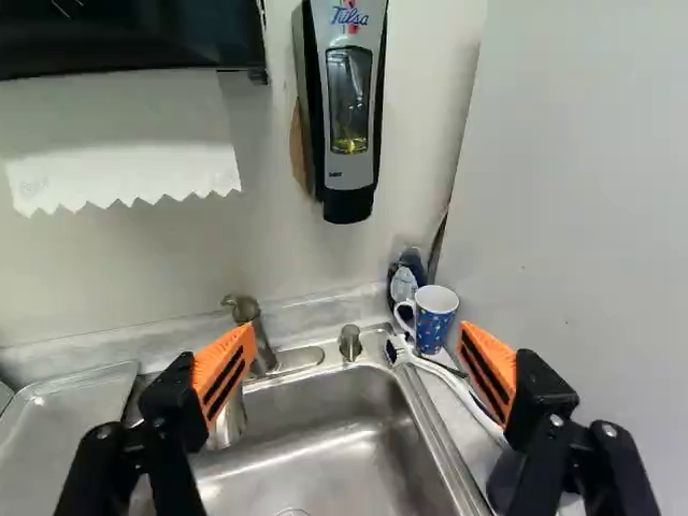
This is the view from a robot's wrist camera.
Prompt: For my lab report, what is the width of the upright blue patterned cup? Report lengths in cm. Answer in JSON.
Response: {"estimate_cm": 13.9}

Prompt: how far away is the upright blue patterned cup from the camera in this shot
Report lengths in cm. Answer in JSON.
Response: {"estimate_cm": 50.7}

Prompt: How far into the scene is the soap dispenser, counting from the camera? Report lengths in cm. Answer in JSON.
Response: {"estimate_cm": 33.6}

